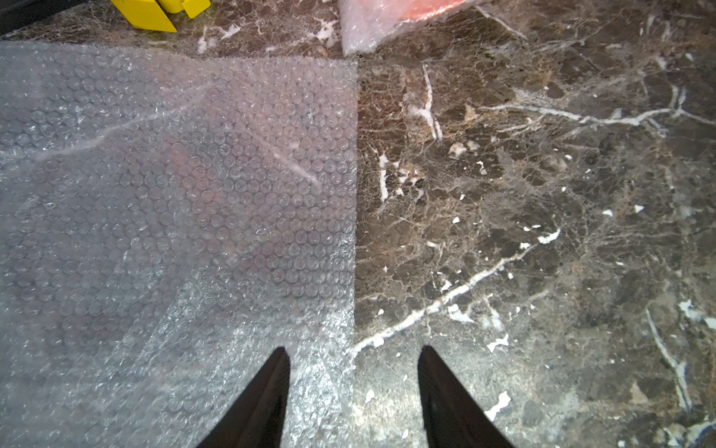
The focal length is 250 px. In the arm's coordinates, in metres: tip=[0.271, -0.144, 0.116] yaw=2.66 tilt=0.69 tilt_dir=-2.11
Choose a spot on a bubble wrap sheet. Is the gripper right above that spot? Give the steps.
Bubble wrap sheet: pixel (177, 174)
Where the gripper would land: (346, 317)
Offset right in the picture: about -0.141 m
Offset up in the picture: about 0.108 m
Picture right, in the arm's axes = (cos(yaw), sin(yaw)) = (cos(2.66), sin(2.66)) = (-0.886, 0.463)
Picture up, in the arm's axes = (-sin(yaw), cos(yaw)) = (-0.463, -0.886)
Move = offset right * picture right + offset up * picture up = -0.141 * (-0.886, 0.463) + 0.108 * (-0.463, -0.886) = (0.075, -0.161) m
Target = tip + move = (0.271, -0.144) + (0.075, -0.161) = (0.346, -0.305) m
Distance to move = sqrt(0.075^2 + (-0.161)^2) = 0.178 m
Lined up (within 0.02 m)? 0.178 >= 0.02, so no
